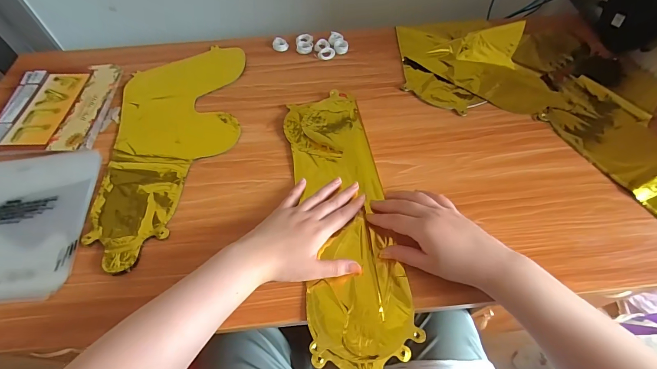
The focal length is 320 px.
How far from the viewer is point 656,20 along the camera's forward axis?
1.745 feet

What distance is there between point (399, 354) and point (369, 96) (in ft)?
1.293

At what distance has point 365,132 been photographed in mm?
503

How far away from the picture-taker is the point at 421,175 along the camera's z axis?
0.462m

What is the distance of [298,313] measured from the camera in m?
0.364

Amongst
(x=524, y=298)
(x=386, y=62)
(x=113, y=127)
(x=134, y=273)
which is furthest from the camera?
(x=386, y=62)

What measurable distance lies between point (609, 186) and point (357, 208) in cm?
35.1

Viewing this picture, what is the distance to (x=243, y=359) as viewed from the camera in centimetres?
52.7

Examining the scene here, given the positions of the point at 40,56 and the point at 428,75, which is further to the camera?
the point at 40,56

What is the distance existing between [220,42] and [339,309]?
561mm

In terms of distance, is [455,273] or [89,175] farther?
[89,175]

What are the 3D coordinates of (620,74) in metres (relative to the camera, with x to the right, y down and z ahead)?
(0.541, -0.204, 0.592)

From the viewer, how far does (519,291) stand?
320mm

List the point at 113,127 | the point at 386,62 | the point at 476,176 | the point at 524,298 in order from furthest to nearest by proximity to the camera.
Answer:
the point at 386,62, the point at 113,127, the point at 476,176, the point at 524,298

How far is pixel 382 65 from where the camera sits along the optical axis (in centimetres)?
59.4

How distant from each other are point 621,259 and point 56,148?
2.557ft

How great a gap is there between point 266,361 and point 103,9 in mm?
950

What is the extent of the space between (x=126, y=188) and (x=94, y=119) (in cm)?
16.2

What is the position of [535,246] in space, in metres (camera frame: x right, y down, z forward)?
(0.259, 0.078, 0.401)

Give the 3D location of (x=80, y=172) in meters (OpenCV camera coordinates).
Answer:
(-0.364, -0.017, 0.468)

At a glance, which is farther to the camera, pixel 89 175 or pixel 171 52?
pixel 171 52

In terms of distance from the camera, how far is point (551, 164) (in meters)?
0.463

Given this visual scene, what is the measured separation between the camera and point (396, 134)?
0.505 metres
